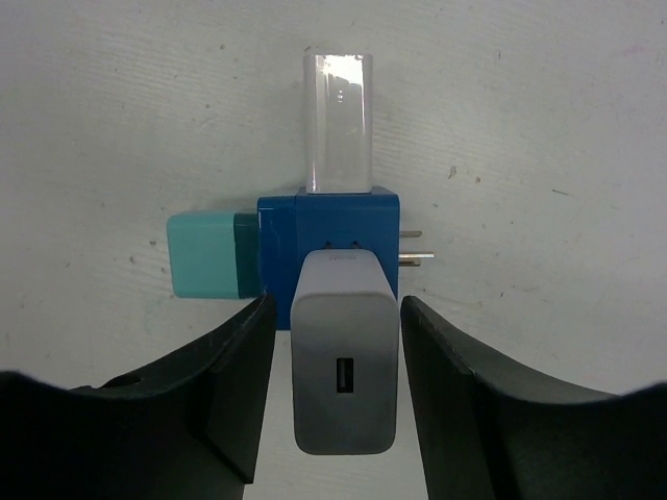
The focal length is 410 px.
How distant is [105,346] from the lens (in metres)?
0.23

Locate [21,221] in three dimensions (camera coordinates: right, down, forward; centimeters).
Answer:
(-17.5, -1.9, 22.1)

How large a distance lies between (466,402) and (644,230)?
227 mm

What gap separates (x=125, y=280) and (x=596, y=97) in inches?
10.97

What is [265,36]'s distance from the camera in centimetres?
20.9

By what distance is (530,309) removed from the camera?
0.24 m

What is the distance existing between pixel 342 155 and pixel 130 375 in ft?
0.41

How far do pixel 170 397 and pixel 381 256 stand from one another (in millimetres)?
118

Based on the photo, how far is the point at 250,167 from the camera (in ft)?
0.72

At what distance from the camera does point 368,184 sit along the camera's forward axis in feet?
0.58

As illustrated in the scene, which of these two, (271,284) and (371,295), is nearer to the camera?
(371,295)

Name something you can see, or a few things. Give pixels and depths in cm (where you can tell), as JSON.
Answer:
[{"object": "teal plug", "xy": [203, 271], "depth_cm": 18.6}, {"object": "clear plug", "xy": [339, 120]}, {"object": "blue socket", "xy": [328, 219], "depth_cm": 16.7}, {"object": "grey plug", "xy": [344, 385], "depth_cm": 11.6}]

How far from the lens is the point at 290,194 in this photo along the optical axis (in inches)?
8.80

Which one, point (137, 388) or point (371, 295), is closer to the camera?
point (137, 388)

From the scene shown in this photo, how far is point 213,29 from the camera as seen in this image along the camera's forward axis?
208 mm

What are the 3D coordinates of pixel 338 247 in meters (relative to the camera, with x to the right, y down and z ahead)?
(-0.002, -0.004, 0.169)

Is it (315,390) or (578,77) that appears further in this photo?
(578,77)

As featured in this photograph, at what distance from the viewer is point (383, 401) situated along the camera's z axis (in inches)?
4.58
